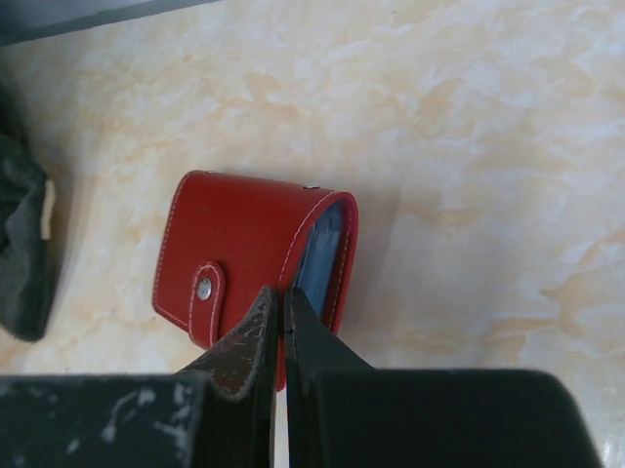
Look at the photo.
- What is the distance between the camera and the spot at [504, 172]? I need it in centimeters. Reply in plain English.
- The camera is 17.1 cm from the spot at [504, 172].
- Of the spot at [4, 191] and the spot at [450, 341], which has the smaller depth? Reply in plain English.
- Pretty sure it's the spot at [450, 341].
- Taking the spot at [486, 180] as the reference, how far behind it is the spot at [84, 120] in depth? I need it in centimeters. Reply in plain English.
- Around 12.2 cm, I think.
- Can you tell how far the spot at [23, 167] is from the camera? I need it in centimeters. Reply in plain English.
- It's 25.5 cm away.
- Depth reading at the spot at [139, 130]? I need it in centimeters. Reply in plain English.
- Roughly 26.8 cm from the viewpoint.
